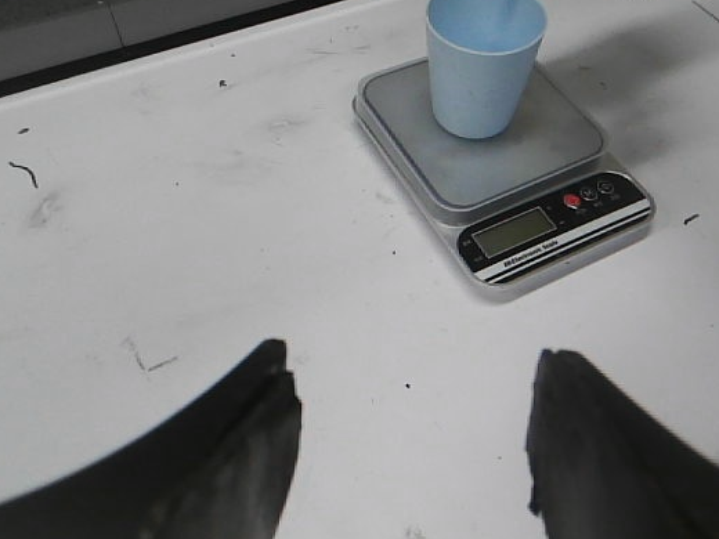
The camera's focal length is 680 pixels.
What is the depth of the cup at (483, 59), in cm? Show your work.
Real size ≈ 6.5 cm
Opposite edges: (429, 59), (534, 59)
Apparent size = 534 - 429 = 105 px
Distance from the camera = focal length × real size / apparent size = 680 × 6.5 / 105 = 42.1 cm
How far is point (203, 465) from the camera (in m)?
0.077
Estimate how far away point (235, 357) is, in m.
0.405
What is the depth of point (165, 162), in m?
0.492
